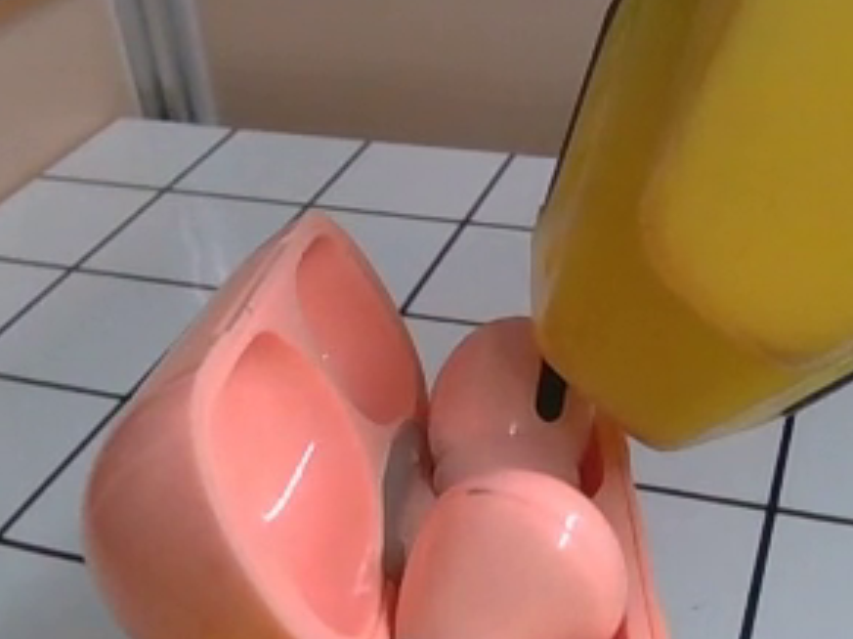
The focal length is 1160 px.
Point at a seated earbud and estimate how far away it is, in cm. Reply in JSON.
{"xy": [511, 596], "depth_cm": 7.2}
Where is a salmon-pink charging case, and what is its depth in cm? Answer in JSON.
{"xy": [238, 540], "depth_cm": 6.3}
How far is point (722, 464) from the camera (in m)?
0.485
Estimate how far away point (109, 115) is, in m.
0.824
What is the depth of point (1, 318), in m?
0.615
